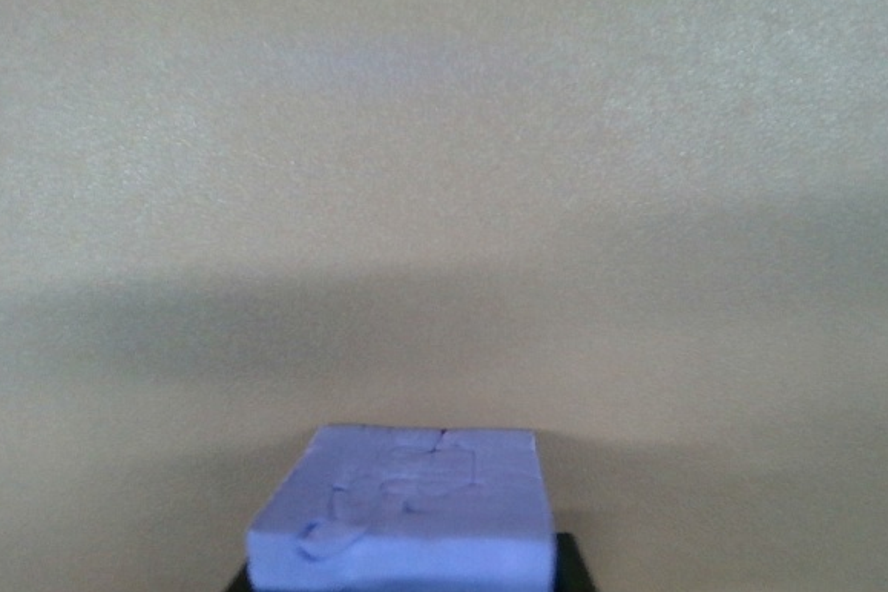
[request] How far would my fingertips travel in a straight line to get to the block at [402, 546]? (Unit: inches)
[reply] 2.0
